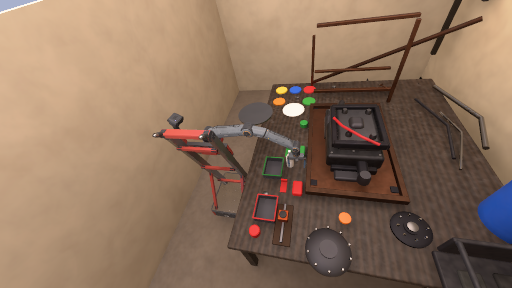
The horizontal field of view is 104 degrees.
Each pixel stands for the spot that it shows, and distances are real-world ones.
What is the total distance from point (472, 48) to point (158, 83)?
3.816 metres

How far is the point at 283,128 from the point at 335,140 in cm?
79.4

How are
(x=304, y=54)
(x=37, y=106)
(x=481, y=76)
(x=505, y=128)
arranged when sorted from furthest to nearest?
(x=304, y=54) → (x=481, y=76) → (x=505, y=128) → (x=37, y=106)

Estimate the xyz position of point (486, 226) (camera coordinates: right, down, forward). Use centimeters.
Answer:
(161.6, 57.8, 139.9)

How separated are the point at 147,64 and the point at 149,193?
4.488 ft

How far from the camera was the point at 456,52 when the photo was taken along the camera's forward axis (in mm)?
2749

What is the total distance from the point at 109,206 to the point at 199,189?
1330mm

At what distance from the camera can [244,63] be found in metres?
4.147

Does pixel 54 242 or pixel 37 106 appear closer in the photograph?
pixel 37 106

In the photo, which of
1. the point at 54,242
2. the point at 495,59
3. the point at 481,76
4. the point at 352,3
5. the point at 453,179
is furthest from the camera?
the point at 352,3

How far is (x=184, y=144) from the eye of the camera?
5.819 ft

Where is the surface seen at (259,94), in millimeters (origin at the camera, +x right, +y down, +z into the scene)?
(78, -1101, 4436)

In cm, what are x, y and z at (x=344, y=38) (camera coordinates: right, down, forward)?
(151.7, -180.9, 341.9)

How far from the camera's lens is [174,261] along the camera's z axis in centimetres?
235.8

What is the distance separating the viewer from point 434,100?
2.309 metres

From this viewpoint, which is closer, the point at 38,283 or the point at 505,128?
the point at 38,283

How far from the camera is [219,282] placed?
7.012ft

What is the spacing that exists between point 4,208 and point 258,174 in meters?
1.710

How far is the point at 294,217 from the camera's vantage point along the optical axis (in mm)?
1671

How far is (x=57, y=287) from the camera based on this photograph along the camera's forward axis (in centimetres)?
139.8

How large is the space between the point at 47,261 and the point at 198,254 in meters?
1.358

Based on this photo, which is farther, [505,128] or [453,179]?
[505,128]

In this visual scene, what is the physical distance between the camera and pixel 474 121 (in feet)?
7.852
